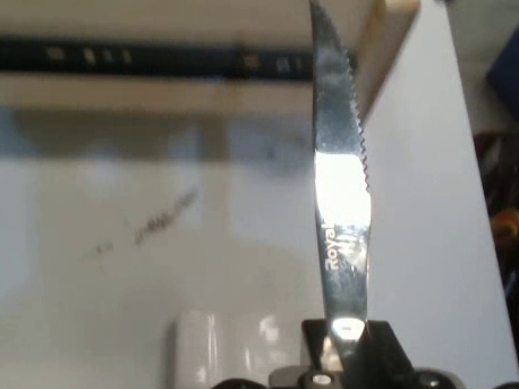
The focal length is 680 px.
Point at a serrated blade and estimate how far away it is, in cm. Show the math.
Location: (339, 191)
Edge pixels: (315, 178), (366, 175)
Size in pixels = √((366 − 315)² + (178 − 175)²) = 51 px
Real size ≈ 1.4 cm
Distance from the camera = focal length × real size / size in pixels = 680 × 1.4 / 51 = 18.7 cm
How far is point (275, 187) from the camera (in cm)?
39.3
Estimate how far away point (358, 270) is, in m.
0.18
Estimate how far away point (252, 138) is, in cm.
40.5
